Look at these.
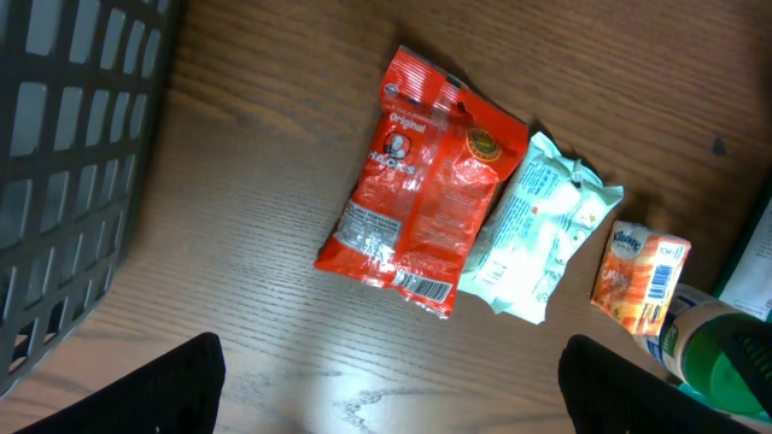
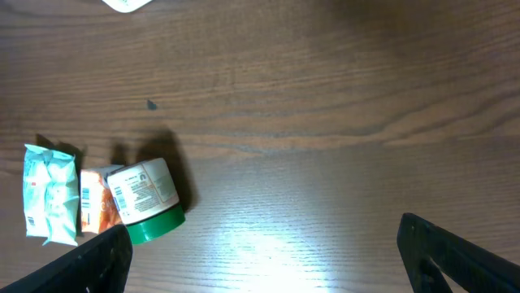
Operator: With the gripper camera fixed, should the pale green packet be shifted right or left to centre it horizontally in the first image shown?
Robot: left
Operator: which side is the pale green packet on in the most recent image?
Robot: left
